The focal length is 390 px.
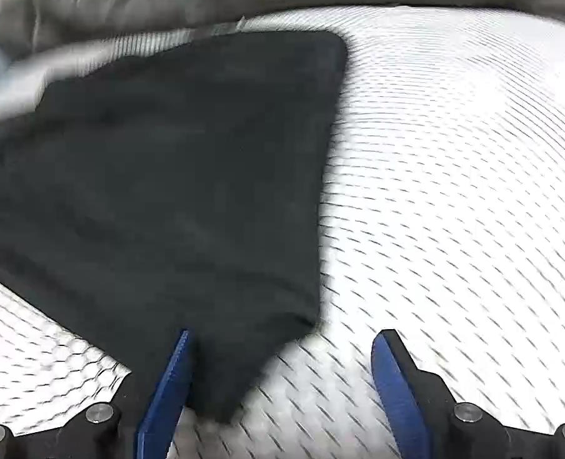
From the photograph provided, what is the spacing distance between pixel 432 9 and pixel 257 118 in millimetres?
362

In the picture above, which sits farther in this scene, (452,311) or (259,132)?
(259,132)

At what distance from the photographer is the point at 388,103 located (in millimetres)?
264

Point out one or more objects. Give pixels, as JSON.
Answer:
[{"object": "pants", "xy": [153, 188]}]

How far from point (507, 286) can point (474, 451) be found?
11.1 cm

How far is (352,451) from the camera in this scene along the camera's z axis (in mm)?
118

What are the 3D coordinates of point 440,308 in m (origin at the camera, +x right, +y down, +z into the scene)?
(0.066, 0.033, 0.150)

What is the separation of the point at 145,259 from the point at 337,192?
0.107 meters

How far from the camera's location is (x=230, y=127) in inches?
9.46

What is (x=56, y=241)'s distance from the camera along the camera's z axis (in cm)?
20.6

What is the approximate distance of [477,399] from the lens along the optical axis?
12.1cm

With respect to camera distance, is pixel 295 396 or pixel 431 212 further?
pixel 431 212

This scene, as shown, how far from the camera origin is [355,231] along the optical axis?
0.186 metres

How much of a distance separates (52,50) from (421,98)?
29.85 inches

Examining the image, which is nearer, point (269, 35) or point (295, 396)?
point (295, 396)

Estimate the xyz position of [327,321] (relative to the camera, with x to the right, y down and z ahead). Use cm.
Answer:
(1.9, 3.8, 15.5)

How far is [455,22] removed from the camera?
382mm

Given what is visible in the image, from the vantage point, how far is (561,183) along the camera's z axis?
18.5 cm
